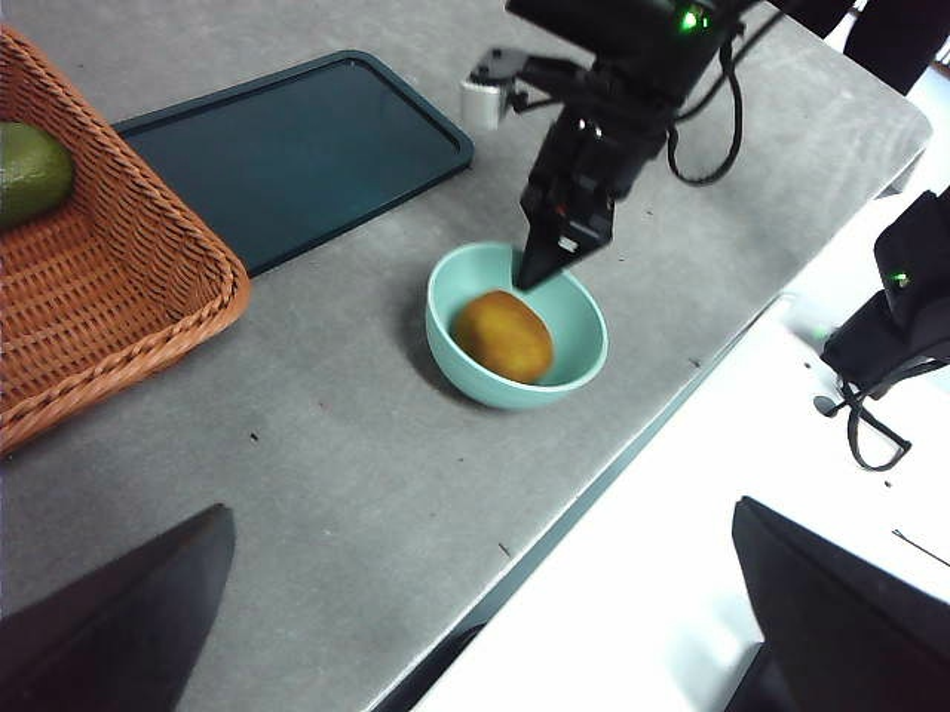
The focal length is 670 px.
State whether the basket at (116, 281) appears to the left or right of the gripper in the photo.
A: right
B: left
B
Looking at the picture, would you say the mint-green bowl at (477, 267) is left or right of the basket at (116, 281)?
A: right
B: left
A
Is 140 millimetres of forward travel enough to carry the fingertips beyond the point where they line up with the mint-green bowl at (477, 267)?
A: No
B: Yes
A
